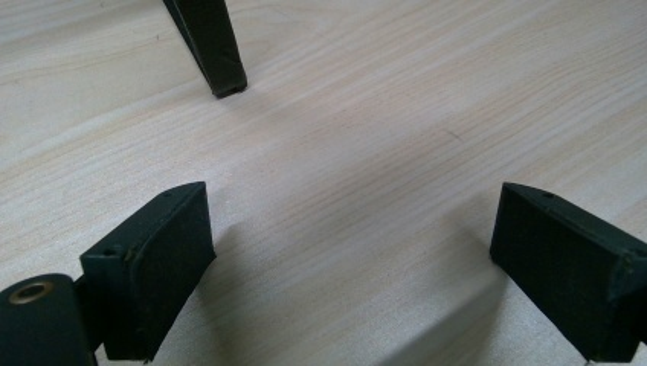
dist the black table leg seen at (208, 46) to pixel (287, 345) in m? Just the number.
0.100
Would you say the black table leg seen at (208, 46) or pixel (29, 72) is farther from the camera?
pixel (29, 72)
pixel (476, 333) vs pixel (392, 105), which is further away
pixel (392, 105)
